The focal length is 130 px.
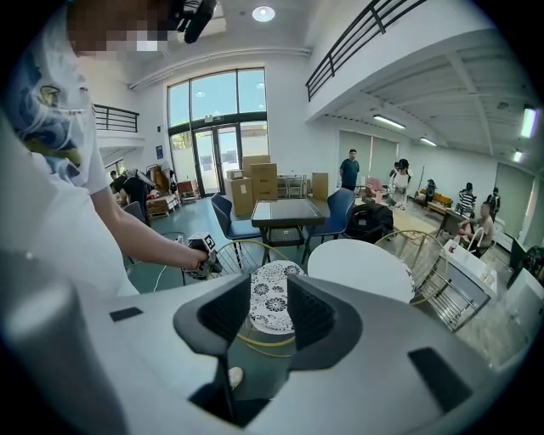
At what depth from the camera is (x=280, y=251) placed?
1.697 m

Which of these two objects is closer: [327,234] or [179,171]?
[327,234]

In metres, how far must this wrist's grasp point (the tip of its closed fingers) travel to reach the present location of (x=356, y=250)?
0.727

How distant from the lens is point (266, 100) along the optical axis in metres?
3.325

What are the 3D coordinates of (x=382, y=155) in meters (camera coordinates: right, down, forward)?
(4.710, -2.512, 4.170)

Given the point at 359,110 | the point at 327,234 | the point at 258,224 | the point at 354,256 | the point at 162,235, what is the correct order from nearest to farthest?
the point at 354,256
the point at 258,224
the point at 327,234
the point at 162,235
the point at 359,110

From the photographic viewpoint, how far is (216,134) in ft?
12.416

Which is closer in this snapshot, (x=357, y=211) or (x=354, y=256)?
(x=354, y=256)

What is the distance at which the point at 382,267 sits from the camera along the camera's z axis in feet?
1.608

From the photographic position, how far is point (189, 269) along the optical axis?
378 millimetres

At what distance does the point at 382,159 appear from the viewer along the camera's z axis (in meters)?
4.223

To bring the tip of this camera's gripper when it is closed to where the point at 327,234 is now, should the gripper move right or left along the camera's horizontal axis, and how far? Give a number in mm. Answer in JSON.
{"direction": "right", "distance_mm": 590}

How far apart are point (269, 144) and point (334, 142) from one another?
2321 millimetres

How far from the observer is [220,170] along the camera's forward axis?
4265 millimetres

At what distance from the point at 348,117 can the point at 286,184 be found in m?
3.368

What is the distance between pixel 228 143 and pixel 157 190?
289.8 centimetres

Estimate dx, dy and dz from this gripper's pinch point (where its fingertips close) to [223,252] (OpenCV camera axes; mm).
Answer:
(-644, 472, 1596)

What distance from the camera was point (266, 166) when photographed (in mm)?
2733

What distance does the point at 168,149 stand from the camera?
141.64 inches

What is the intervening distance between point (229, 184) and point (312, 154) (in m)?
3.026

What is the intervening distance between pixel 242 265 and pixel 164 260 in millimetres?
1267

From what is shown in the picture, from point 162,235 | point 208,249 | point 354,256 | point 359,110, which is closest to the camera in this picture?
point 208,249

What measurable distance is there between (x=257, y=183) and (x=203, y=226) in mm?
1490

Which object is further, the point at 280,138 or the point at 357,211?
the point at 280,138

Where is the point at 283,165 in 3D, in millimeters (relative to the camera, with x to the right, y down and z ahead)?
(425, -1672, 4140)

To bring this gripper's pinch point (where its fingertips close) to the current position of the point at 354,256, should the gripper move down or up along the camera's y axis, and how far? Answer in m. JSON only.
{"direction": "down", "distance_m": 0.163}

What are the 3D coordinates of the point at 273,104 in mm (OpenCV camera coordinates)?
(81, -3529, 3387)
